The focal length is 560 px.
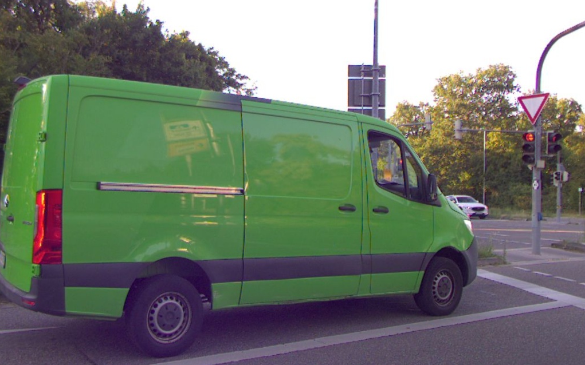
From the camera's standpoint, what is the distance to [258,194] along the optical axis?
5.42m

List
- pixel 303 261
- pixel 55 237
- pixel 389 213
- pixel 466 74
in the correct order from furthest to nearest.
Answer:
pixel 466 74
pixel 389 213
pixel 303 261
pixel 55 237

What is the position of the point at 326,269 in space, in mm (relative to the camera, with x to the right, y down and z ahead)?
(332, 863, 5854)

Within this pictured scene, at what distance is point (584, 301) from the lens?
26.0 feet

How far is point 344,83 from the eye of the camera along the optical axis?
33.3m

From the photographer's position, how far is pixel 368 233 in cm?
630

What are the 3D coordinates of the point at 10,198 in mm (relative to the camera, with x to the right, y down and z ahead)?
(-2364, 133, 4485)

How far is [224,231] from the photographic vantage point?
5168 millimetres

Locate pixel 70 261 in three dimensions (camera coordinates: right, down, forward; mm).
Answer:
(-1773, 606, 4324)

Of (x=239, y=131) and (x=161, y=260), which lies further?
(x=239, y=131)

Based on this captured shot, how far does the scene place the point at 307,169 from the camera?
588 cm

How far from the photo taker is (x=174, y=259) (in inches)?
202

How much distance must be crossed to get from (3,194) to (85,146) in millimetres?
936

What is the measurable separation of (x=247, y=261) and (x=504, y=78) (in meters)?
80.8

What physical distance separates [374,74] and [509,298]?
26270mm

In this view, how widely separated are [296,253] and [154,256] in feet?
4.82

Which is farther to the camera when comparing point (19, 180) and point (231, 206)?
point (231, 206)

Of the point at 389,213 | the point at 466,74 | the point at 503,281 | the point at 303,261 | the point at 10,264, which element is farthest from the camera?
the point at 466,74

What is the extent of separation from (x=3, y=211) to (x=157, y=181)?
1.35 m

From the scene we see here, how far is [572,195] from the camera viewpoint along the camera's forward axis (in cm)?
6488

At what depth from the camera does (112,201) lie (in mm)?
4533

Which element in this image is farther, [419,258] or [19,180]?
[419,258]

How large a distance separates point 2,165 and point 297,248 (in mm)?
2876
